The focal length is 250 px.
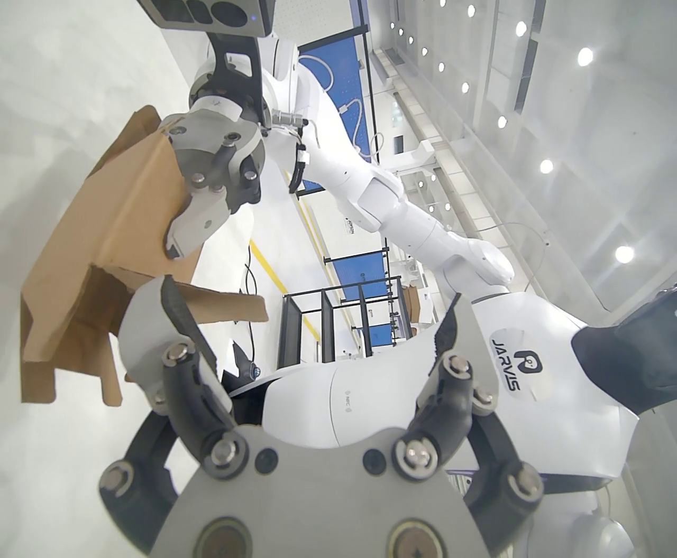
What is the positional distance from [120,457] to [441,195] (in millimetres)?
6288

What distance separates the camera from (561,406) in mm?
295

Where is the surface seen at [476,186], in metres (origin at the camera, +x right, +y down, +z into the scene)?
(2.995, -1.907, 4.862)

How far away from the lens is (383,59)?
566.8 centimetres

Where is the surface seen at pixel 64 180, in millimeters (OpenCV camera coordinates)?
(-256, -101, 232)

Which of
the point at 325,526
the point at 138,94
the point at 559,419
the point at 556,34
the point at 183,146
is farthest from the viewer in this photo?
the point at 556,34

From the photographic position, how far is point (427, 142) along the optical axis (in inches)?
210.20

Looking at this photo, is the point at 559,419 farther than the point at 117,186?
Yes

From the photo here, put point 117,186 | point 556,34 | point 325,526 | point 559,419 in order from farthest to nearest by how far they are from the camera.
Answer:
point 556,34
point 559,419
point 117,186
point 325,526

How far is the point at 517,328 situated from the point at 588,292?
14.689ft

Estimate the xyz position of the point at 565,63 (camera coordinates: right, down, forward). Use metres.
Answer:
(3.032, -2.761, 2.780)

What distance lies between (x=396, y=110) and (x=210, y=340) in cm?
672.0

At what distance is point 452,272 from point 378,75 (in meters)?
6.963

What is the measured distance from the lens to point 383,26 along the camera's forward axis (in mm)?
5371

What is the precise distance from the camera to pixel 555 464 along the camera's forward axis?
0.928ft

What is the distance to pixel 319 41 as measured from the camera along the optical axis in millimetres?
2130

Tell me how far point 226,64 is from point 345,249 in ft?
12.718

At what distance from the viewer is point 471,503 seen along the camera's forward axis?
0.201ft

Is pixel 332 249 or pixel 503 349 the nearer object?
pixel 503 349

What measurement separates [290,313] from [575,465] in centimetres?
214.6

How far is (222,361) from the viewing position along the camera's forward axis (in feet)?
1.501

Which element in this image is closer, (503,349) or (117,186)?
(117,186)

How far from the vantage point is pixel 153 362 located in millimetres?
78
